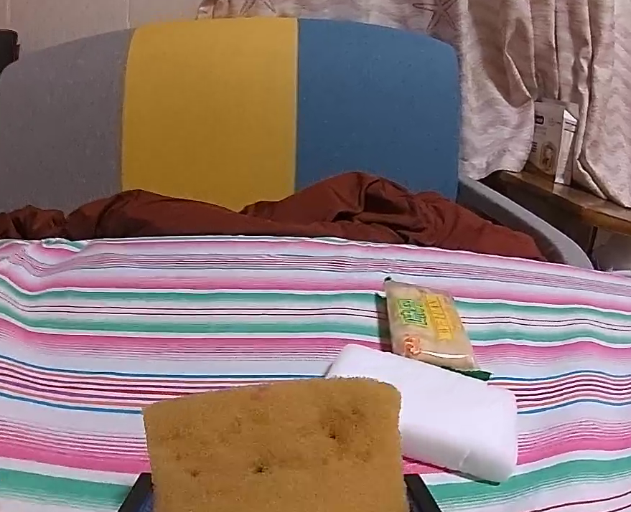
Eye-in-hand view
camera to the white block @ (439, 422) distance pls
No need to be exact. 18cm.
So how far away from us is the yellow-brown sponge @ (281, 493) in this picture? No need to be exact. 9cm.
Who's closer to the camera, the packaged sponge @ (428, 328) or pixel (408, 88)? The packaged sponge @ (428, 328).
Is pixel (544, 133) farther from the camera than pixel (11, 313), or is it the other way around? Pixel (544, 133).
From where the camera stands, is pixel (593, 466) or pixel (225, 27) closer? Pixel (593, 466).
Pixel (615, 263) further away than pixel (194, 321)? Yes.
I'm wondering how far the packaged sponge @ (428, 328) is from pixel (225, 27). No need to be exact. 91cm.
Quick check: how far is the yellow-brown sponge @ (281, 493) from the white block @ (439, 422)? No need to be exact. 11cm.
